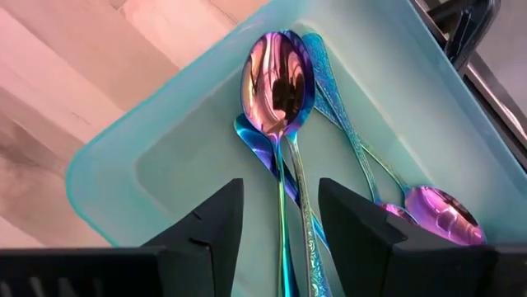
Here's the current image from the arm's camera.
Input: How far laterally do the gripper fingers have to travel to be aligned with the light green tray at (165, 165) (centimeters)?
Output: 7.4 cm left
